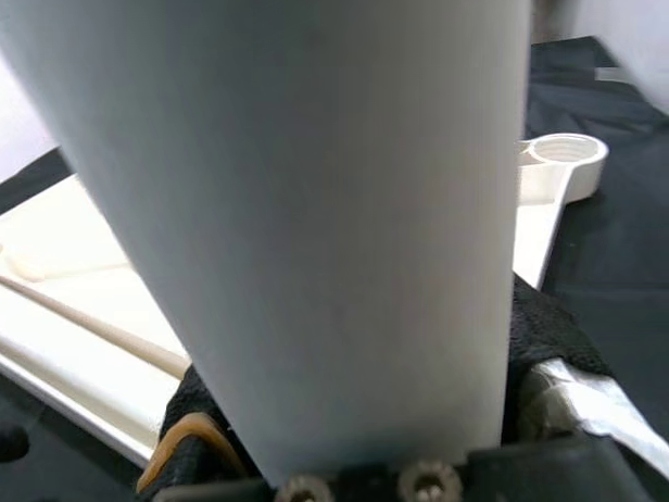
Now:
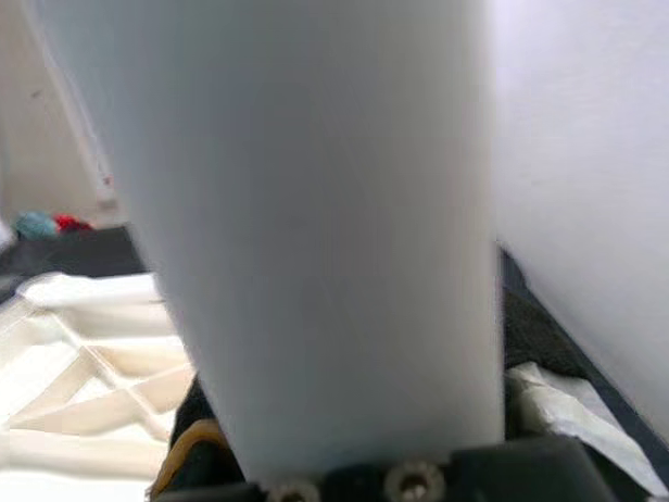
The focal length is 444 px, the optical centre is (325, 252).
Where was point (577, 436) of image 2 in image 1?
on the gripper
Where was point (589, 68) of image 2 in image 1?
out of view
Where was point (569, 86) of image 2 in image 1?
out of view
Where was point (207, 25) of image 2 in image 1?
out of view
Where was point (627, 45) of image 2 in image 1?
out of view
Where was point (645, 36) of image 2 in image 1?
out of view
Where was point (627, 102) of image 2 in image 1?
out of view
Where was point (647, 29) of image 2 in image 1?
out of view
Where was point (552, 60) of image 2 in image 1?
out of view
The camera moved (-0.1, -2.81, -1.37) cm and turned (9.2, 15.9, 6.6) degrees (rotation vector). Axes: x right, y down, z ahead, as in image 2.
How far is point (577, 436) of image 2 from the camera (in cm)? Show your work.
Same point in image 1: it moves with the camera, so can't triangulate
Estimated depth: about 6.8 cm
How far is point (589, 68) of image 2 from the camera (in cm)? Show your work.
Same point in image 1: out of view, so can't triangulate
Estimated depth: about 32.4 cm
